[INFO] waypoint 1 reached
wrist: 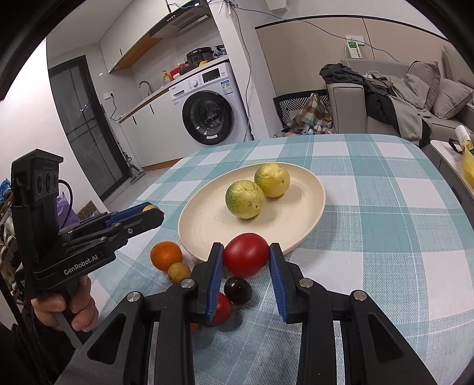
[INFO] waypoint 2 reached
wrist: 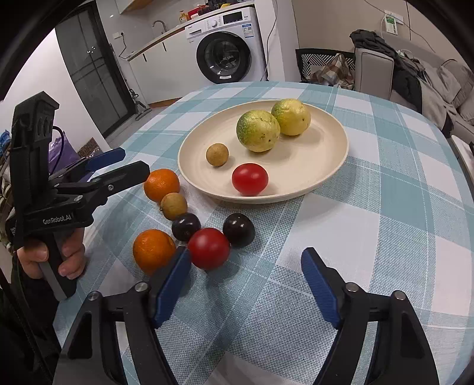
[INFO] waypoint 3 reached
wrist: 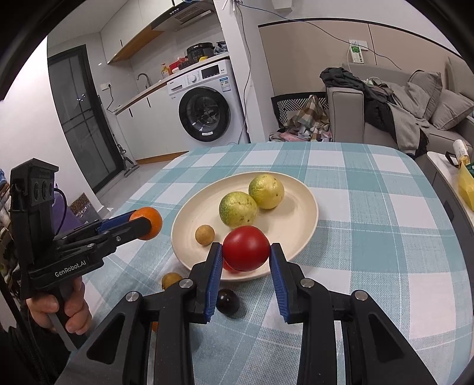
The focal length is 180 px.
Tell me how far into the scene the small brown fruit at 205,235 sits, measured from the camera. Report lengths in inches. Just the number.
9.1
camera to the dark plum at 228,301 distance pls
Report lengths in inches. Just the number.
6.1
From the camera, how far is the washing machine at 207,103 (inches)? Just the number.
55.2
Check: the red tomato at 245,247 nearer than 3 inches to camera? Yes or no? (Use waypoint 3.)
no
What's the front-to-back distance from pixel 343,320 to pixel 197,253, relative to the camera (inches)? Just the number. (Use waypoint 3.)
6.7
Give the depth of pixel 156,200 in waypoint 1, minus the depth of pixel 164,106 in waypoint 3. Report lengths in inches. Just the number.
-44.9
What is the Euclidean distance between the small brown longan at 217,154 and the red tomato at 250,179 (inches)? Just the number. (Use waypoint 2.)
2.5
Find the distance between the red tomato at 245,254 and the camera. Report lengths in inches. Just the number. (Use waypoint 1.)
4.4
